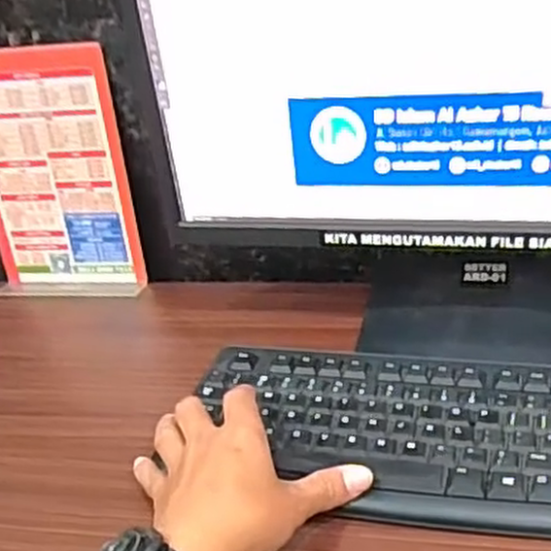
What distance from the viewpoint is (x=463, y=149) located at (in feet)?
1.79

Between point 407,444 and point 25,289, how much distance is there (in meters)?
0.48

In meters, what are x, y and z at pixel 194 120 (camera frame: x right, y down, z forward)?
(-0.058, -0.109, 0.596)

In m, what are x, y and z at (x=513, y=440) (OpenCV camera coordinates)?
(0.150, 0.104, 0.455)

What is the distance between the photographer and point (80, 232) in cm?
76.2

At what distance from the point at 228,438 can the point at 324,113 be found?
0.26 metres

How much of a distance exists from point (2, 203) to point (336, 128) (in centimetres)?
37.1

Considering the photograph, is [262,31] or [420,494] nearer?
[420,494]

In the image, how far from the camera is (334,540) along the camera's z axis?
42.4cm

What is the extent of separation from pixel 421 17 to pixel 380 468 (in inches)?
11.30

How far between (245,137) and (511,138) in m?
0.19

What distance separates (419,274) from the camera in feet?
2.18

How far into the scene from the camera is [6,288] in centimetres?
78.4

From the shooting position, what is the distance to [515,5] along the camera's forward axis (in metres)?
0.50

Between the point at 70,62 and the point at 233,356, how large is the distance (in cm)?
30.6

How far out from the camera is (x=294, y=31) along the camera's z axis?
0.55m

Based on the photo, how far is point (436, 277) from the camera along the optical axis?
0.65 metres

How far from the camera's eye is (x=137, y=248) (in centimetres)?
75.7

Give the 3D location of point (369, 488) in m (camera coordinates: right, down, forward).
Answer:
(0.057, 0.127, 0.432)
